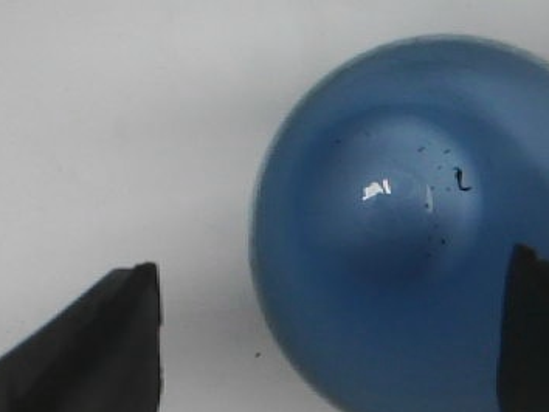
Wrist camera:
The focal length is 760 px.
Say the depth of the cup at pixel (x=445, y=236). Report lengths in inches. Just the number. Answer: 8.6
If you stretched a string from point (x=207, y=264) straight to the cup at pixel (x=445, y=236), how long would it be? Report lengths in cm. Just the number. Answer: 6.9
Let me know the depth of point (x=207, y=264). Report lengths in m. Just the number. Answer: 0.223
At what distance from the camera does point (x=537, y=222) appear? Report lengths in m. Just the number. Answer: 0.180
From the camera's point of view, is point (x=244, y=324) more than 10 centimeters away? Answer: yes
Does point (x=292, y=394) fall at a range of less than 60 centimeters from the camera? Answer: yes
